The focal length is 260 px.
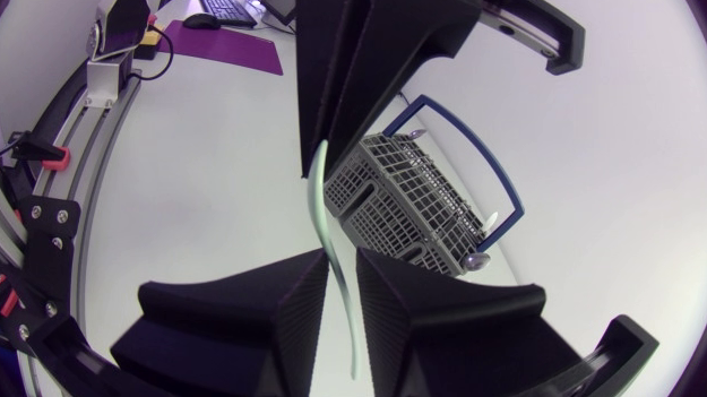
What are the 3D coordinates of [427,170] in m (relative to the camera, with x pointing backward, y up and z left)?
(-0.387, 0.043, -0.114)

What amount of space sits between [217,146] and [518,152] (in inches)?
29.74

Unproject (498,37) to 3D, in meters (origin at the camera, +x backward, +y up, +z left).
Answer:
(-0.650, 0.540, -0.504)

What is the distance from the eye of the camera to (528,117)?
60.4 centimetres

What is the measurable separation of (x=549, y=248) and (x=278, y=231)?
0.69 m

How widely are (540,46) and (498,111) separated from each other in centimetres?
76.3

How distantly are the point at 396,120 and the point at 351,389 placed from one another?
35.6 centimetres

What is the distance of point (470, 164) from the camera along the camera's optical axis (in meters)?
0.78

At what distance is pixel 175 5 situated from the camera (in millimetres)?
549

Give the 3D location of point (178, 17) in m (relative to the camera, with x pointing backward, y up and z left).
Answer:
(-0.503, 0.552, 0.540)

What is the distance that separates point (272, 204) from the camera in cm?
33.9

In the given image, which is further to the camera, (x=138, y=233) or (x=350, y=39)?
(x=138, y=233)

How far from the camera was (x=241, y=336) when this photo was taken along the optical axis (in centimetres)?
3.7

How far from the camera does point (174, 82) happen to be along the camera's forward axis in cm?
36.0

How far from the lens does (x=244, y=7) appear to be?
0.82 metres

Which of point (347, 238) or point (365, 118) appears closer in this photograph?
point (365, 118)

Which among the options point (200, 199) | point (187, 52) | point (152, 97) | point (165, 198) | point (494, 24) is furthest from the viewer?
point (187, 52)

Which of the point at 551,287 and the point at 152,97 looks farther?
the point at 551,287

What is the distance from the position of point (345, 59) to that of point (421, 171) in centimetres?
30.4

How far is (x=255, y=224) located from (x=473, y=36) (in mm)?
938

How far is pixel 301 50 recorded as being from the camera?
0.07 metres

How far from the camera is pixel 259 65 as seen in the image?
1.822ft

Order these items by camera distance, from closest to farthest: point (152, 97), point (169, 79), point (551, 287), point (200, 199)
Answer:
point (200, 199), point (152, 97), point (169, 79), point (551, 287)
